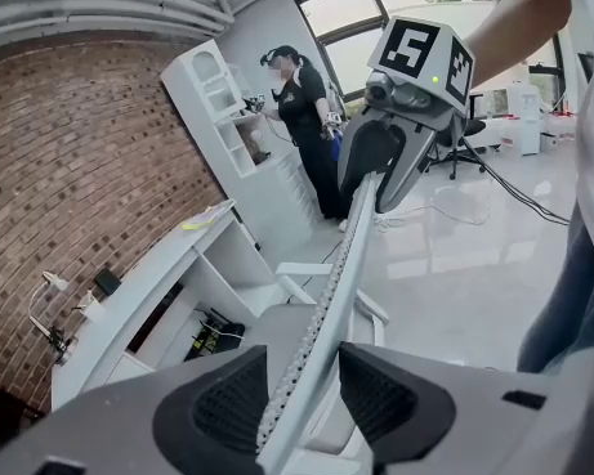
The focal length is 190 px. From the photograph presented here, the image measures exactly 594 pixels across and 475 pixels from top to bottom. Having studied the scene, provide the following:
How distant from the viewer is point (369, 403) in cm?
7.3

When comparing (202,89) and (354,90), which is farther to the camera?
(354,90)

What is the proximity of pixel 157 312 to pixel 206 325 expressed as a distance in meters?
0.36

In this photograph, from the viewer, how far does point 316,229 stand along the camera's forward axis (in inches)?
77.19

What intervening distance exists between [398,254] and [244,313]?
1093 mm

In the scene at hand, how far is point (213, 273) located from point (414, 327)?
3.411ft

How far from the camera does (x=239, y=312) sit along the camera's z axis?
1156 mm

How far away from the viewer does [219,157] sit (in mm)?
1578

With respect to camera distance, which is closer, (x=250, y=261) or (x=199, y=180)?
(x=250, y=261)

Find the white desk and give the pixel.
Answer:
(160,256)

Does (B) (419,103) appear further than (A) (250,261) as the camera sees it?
No

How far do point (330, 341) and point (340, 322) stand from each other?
0.044 ft

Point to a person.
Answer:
(302, 126)

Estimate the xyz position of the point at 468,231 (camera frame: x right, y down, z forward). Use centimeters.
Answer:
(119.5, -5.5, 109.4)

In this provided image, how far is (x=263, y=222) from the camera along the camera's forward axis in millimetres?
1896

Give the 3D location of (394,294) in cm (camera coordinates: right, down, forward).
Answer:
(55.8, 32.1, 100.9)

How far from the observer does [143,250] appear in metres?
1.08

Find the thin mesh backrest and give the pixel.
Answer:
(336, 287)

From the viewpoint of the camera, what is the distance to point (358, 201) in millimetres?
186

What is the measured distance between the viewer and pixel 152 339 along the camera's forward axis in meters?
0.90
